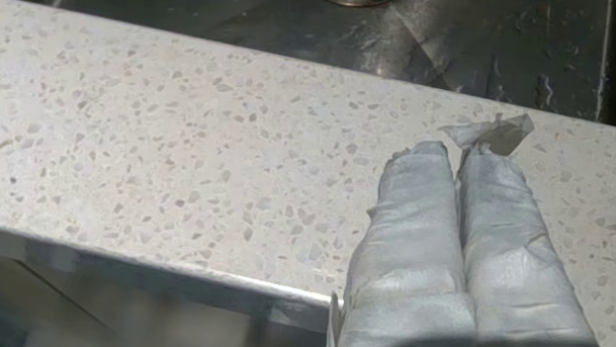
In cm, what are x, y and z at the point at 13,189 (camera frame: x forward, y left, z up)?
(25.3, 10.8, -0.6)

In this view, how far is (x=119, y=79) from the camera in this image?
0.897 feet

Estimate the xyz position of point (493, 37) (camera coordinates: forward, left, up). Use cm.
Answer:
(55.2, -16.0, 11.8)

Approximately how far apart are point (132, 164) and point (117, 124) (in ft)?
0.065

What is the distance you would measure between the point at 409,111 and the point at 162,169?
0.317ft

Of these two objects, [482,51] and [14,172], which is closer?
[14,172]

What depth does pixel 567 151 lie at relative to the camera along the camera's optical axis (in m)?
0.237

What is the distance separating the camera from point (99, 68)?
277 millimetres

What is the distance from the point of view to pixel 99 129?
0.262m

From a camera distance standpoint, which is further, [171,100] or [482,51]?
[482,51]

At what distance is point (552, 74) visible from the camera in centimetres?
53.0

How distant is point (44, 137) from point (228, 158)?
73 mm

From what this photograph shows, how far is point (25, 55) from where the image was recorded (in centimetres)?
28.4

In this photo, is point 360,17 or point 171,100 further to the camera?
point 360,17

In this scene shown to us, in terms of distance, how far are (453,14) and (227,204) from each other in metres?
0.393

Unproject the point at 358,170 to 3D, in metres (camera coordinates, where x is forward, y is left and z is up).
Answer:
(0.242, -0.019, 0.001)

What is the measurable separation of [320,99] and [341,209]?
5.0cm

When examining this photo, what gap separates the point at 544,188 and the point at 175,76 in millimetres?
152

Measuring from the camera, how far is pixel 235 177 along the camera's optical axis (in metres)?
0.246

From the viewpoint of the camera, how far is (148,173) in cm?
25.0

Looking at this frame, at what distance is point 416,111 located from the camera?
25.3 cm
